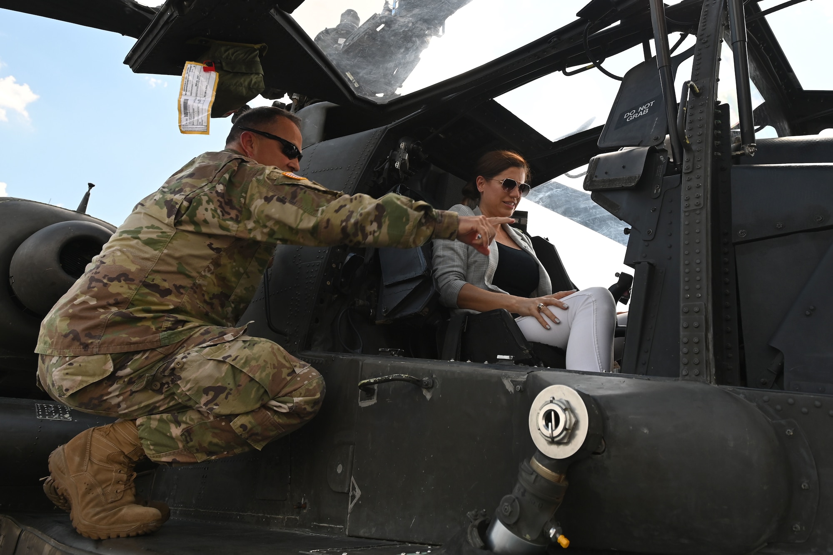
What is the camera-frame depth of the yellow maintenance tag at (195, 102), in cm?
273.8
